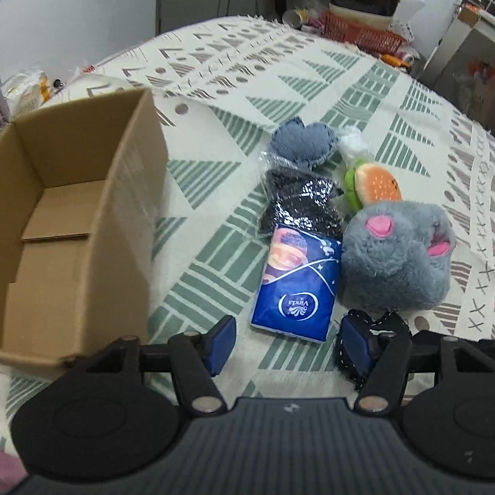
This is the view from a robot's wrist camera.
**Is it the blue tissue pack at pixel (298, 287) or the cardboard box at pixel (76, 173) that's closer to the camera?**
blue tissue pack

**distance the cardboard box at pixel (76, 173) and the orange basket at pixel (369, 39)
Measure in m. Just the number.**
0.602

**how wide would u say the blue tissue pack at pixel (298, 287) is
Measure in m. Just the number.**
0.049

**From where this photo was taken, how far away is the fluffy light-blue plush at pixel (398, 247) (m)? Just the number.**
0.155

**How distant is the fluffy light-blue plush at pixel (398, 247) from the blue tissue pack at pixel (298, 287) (m)? Just the number.**
0.066

**Estimate the camera's range to the orange basket at pixel (369, 39). Measure in m. Just the number.**
0.471

